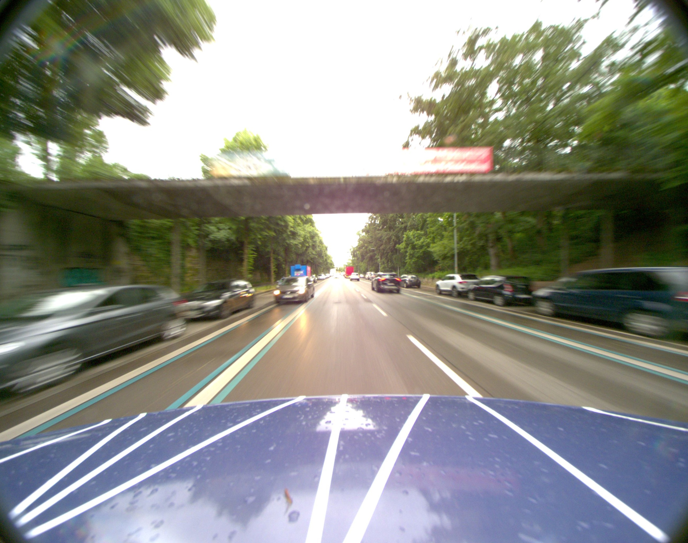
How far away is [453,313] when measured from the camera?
32.9 feet

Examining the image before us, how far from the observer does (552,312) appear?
8.47m

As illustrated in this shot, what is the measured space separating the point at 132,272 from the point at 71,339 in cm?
1409

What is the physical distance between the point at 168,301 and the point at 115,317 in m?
1.55

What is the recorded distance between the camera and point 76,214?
11.2 m

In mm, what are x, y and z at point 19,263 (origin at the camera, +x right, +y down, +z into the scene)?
(-12659, -423, 9396)

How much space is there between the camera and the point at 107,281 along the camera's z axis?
12.6m

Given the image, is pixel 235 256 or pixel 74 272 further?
pixel 235 256

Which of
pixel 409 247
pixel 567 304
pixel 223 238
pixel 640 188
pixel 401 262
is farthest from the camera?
pixel 401 262

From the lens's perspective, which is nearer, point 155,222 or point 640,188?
point 640,188

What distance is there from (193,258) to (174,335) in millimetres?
18143

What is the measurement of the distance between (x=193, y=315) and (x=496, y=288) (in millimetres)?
12770

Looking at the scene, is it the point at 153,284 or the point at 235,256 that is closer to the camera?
the point at 153,284

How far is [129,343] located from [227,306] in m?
4.31

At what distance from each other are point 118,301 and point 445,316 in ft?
30.9

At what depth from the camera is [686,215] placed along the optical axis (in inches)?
513

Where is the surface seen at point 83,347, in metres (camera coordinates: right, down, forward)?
(-4.27, 1.20, 3.94)

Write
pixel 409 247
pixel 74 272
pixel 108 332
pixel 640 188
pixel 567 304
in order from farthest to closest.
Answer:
pixel 409 247, pixel 74 272, pixel 640 188, pixel 567 304, pixel 108 332

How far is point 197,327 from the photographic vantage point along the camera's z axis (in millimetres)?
8176

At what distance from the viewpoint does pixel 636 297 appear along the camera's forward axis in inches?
239

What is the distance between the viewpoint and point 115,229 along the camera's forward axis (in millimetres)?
13419

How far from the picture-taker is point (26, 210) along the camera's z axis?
31.5 feet

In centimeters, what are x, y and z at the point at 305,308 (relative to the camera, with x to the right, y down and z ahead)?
(-191, 165, 1163)
